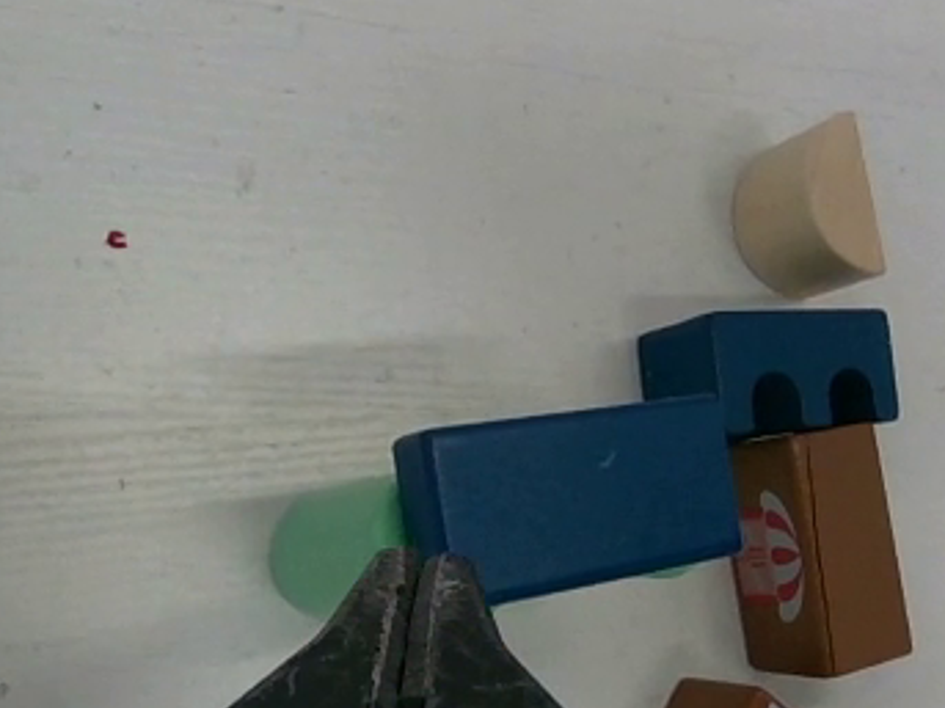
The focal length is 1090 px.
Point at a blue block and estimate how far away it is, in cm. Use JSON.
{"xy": [579, 500], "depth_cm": 18.2}
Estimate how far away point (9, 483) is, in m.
0.21
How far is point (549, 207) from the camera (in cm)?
27.4
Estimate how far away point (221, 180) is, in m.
0.24
